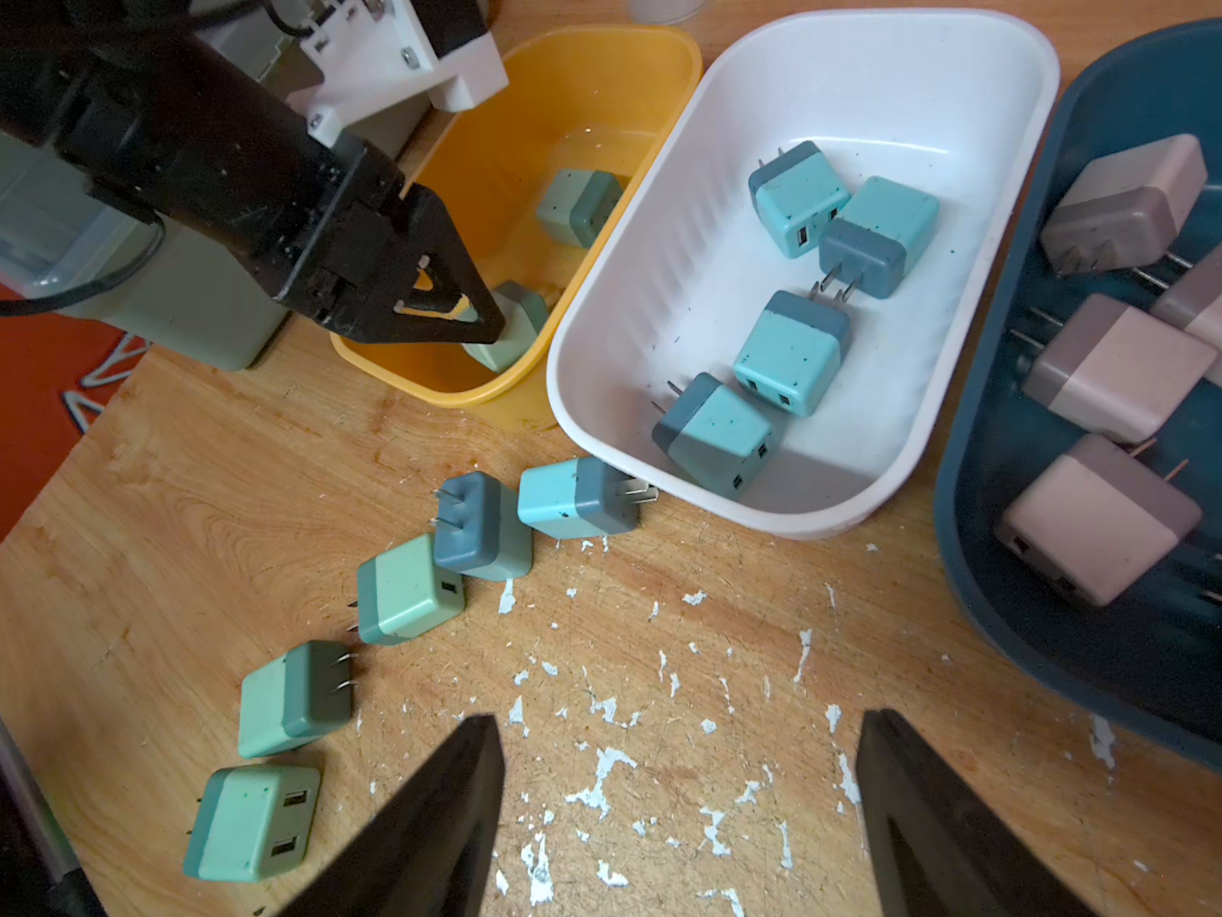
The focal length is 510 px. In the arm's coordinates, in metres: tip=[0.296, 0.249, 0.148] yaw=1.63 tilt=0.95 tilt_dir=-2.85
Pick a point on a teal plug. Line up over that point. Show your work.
Teal plug: pixel (259, 800)
Going straight down, the gripper lands at: (778, 727)
Error right in the picture ≈ -0.238 m
Error up in the picture ≈ -0.032 m
Picture right, in the arm's axes = (cos(yaw), sin(yaw)) = (cos(1.63), sin(1.63)) = (-0.059, 0.998)
Picture up, in the arm's axes = (-sin(yaw), cos(yaw)) = (-0.998, -0.059)
Move = error right × picture right + error up × picture up = -0.238 × (-0.059, 0.998) + (-0.032) × (-0.998, -0.059) = (0.046, -0.236) m
New position = tip + move = (0.296, 0.249) + (0.046, -0.236) = (0.342, 0.013) m
Length of the move = √(0.046² + (-0.236)²) = 0.240 m
Lined up to begin with (within 0.02 m)? 0.240 ≥ 0.02, so no
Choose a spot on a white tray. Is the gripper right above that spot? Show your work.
White tray: pixel (920, 93)
Going straight down, the gripper lands at: (778, 727)
Error right in the picture ≈ 0.100 m
Error up in the picture ≈ 0.280 m
Picture right, in the arm's axes = (cos(yaw), sin(yaw)) = (cos(1.63), sin(1.63)) = (-0.059, 0.998)
Picture up, in the arm's axes = (-sin(yaw), cos(yaw)) = (-0.998, -0.059)
Move = error right × picture right + error up × picture up = 0.100 × (-0.059, 0.998) + 0.280 × (-0.998, -0.059) = (-0.285, 0.083) m
New position = tip + move = (0.296, 0.249) + (-0.285, 0.083) = (0.011, 0.332) m
Length of the move = √((-0.285)² + 0.083²) = 0.297 m
Lined up (within 0.02 m)? 0.297 ≥ 0.02, so no
